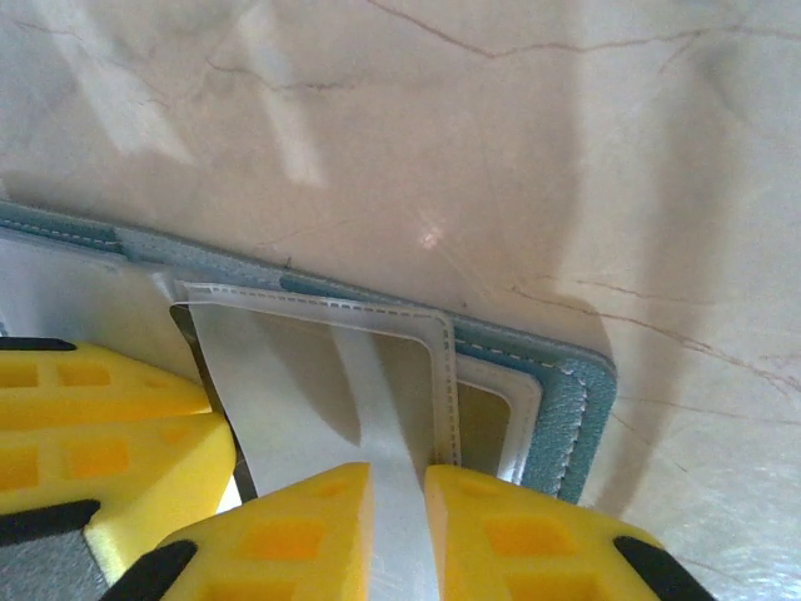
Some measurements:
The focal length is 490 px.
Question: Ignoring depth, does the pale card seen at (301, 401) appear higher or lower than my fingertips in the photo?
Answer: Higher

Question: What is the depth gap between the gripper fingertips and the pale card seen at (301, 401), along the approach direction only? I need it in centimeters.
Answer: 1.0 centimeters

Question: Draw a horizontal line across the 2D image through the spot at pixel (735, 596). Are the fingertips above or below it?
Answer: Above

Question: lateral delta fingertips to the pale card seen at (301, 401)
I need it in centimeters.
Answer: Left by 2.0 centimeters

